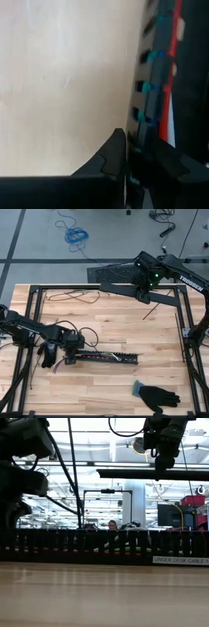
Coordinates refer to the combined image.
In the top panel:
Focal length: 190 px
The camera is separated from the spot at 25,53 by 0.117m.
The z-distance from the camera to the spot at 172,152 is 0.072m.
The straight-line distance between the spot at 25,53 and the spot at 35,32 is 0.014m.
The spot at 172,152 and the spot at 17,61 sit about 0.102m from each other.
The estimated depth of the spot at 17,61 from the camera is 0.118m.
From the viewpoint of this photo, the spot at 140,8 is 0.115m away.
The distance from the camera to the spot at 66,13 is 0.115m.
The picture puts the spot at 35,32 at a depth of 0.116m.
